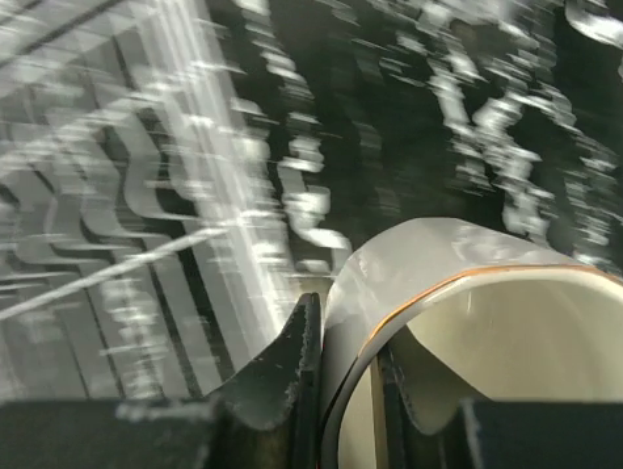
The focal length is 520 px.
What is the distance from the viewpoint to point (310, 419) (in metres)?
0.078

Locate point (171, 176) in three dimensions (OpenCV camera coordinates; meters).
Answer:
(-0.107, -0.044, 0.407)

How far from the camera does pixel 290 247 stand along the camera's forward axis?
37.6 cm

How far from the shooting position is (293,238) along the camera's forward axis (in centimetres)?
37.5

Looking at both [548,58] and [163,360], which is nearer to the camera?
[548,58]

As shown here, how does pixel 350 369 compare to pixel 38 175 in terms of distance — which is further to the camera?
pixel 38 175

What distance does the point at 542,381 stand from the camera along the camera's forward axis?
16.1 cm

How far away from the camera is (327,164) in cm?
36.5

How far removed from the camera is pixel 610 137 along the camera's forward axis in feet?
0.991

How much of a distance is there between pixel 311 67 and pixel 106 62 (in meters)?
0.173

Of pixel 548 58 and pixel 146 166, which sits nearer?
pixel 548 58

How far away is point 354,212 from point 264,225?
69 millimetres

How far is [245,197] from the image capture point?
38.6cm

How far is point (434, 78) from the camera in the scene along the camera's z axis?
338mm

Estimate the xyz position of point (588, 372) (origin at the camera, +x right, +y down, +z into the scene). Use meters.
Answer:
(0.083, 0.041, 0.146)

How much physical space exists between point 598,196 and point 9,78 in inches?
18.55

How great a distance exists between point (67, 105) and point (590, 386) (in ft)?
1.421

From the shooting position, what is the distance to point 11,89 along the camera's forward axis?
45.6 centimetres

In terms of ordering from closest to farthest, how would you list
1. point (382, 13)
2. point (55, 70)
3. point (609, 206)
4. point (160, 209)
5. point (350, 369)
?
point (350, 369)
point (609, 206)
point (382, 13)
point (160, 209)
point (55, 70)

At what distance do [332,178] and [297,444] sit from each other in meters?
0.308

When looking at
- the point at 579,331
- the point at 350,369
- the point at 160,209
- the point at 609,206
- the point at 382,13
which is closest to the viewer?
the point at 350,369

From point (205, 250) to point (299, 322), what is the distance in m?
0.289

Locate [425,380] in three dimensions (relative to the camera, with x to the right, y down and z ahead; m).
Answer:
(0.019, 0.024, 0.084)
